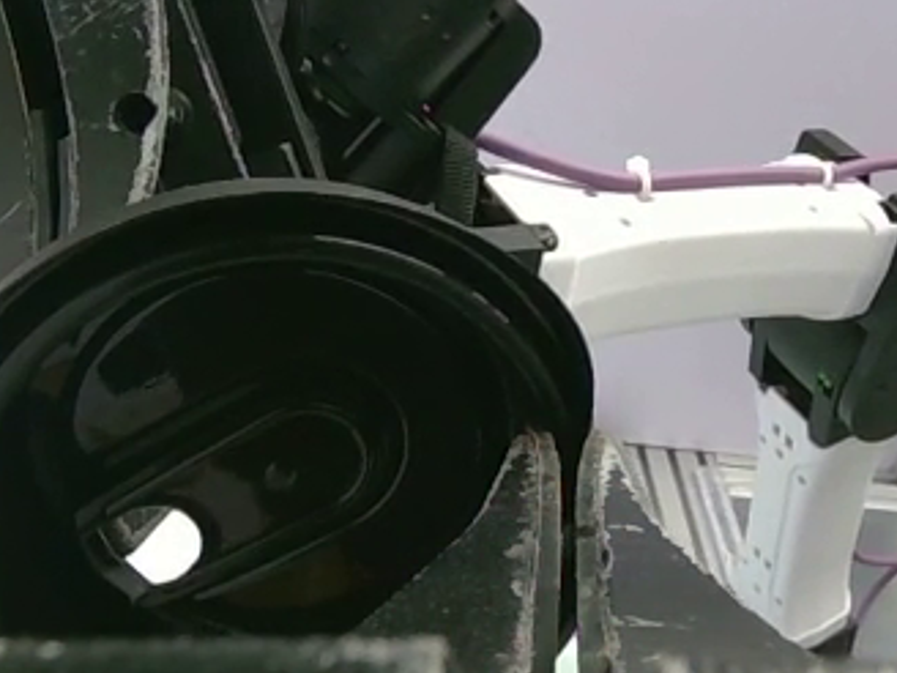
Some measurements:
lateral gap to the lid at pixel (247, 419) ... left: 1.7 inches
